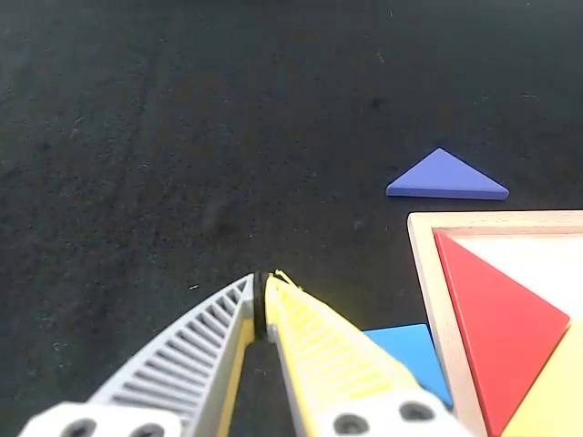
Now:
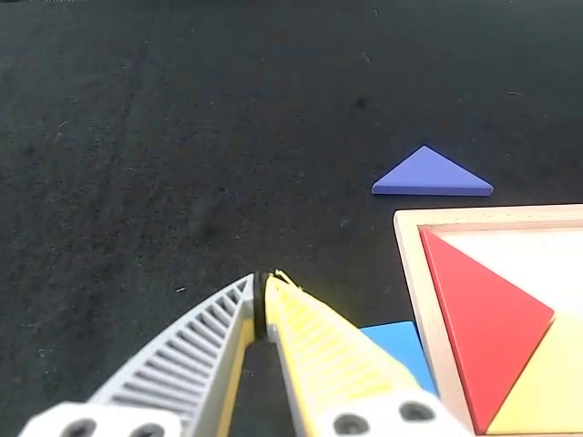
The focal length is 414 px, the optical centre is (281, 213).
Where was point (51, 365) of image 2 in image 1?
[65, 359]
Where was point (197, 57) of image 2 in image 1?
[212, 56]
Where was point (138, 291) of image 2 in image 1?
[152, 288]
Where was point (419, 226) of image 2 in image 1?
[433, 228]
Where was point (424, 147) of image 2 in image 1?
[439, 149]
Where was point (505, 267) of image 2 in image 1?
[520, 271]
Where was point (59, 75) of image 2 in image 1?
[75, 71]
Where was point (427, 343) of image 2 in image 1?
[441, 347]
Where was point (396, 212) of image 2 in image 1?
[410, 214]
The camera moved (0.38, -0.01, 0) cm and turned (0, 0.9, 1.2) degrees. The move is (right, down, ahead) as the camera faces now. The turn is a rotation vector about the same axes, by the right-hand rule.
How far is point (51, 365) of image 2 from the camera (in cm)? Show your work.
Match in image 1: (65, 359)
Lens distortion: small
Without the rotation = (65, 359) rotated by (0, -0.9, -1.2) degrees = (60, 365)
Disparity in x = 60 - 51 = 9 px, too small to triangulate
Depth by eye: about 17.8 cm
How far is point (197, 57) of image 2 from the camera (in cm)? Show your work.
Match in image 1: (212, 56)
Lens distortion: small
Without the rotation = (212, 56) rotated by (0, -0.9, -1.2) degrees = (202, 57)
Disparity in x = 202 - 197 = 5 px, too small to triangulate
Depth by eye: about 31.5 cm
